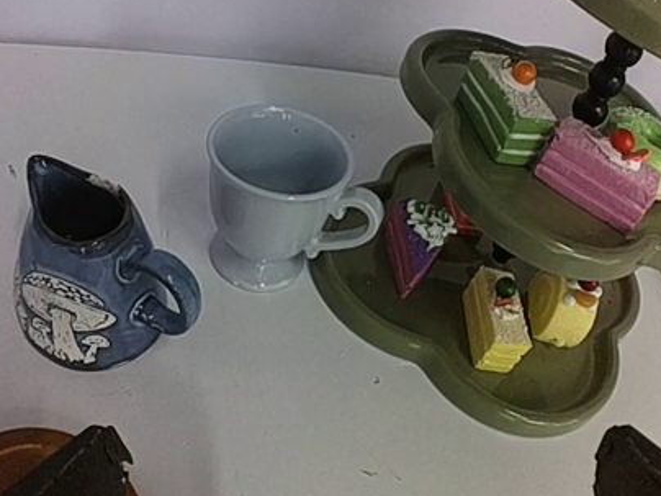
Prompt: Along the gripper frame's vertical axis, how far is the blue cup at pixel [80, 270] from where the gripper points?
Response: Go 5.6 centimetres down.

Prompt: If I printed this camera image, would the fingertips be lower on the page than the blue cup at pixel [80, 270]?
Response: Yes.

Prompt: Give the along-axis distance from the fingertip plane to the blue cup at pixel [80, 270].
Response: 13.9 centimetres forward.

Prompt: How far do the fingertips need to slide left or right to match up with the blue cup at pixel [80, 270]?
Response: Best guess: 13.5 centimetres to the left.

